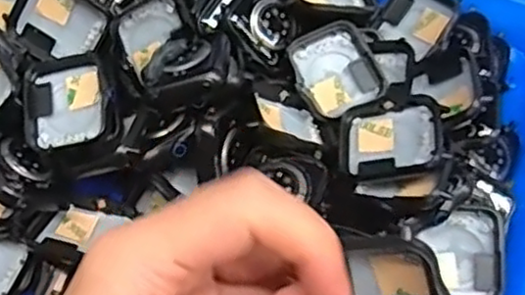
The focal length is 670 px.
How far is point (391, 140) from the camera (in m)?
0.287
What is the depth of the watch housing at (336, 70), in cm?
31.5
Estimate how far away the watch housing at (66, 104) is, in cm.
29.5
